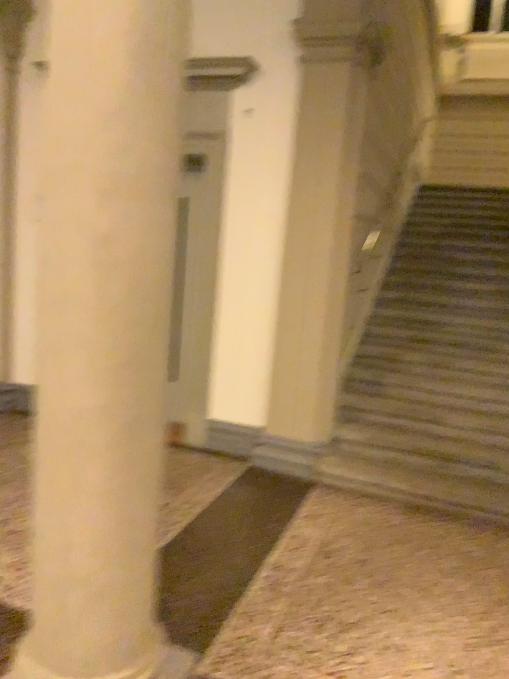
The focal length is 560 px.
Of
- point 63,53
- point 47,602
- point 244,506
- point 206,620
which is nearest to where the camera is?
point 63,53

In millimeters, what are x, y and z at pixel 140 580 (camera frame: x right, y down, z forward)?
(-342, 753, 1708)

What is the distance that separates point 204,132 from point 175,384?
1865 mm

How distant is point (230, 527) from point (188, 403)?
1296 millimetres

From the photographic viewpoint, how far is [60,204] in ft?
4.77

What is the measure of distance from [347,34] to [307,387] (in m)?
2.32

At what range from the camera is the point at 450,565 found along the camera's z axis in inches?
116

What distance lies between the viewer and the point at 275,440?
13.1 feet

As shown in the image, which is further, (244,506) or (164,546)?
(244,506)

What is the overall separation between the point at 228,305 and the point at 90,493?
2.62m

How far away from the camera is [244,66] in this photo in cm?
383

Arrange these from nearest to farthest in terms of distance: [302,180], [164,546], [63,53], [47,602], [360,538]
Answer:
[63,53]
[47,602]
[164,546]
[360,538]
[302,180]

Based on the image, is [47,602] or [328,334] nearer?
[47,602]

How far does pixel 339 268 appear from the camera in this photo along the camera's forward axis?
12.8ft

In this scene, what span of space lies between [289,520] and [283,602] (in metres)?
0.81

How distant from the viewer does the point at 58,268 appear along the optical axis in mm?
1471

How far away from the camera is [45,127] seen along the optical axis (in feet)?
4.75

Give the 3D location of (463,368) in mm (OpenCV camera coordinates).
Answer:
(1766, 307, 4734)

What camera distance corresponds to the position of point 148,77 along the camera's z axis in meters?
1.49

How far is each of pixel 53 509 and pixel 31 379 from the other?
37 cm

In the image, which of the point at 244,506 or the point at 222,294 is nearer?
the point at 244,506

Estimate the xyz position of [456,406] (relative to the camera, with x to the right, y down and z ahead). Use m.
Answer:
(1.55, 0.56, 4.31)

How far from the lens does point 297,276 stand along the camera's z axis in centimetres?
382
